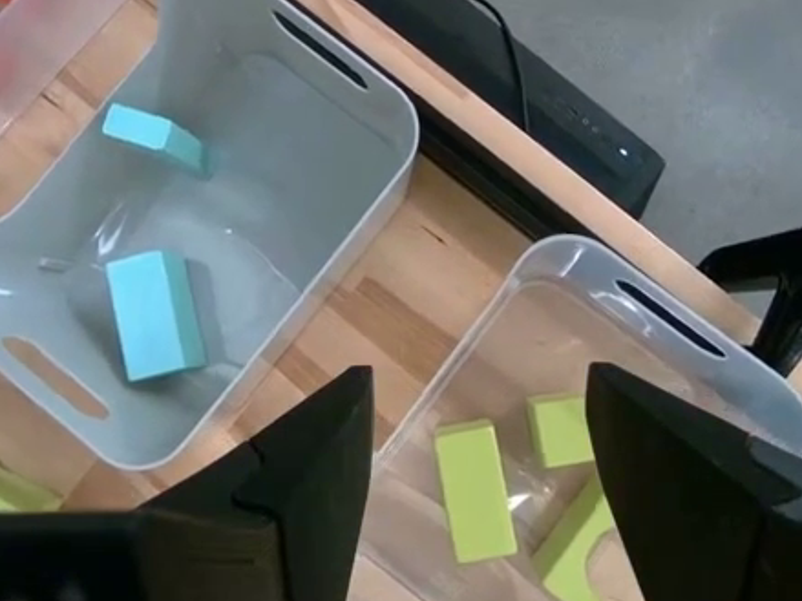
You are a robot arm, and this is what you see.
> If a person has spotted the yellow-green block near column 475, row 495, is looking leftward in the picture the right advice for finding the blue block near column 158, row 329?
Yes
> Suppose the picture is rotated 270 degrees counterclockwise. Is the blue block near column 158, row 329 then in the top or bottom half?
Top
